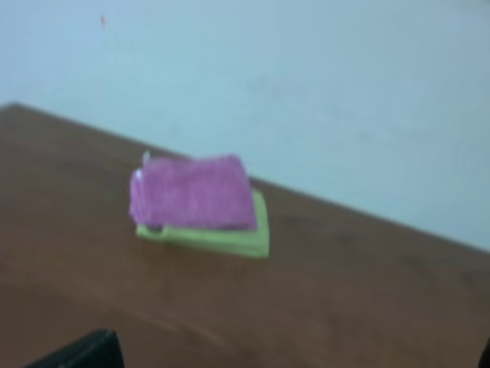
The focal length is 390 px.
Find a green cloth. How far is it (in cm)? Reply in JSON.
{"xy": [237, 242], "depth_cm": 49.9}
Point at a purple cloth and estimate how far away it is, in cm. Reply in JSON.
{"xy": [189, 194], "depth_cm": 50.8}
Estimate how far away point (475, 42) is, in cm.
57.7
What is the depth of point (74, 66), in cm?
67.1
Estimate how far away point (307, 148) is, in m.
0.684
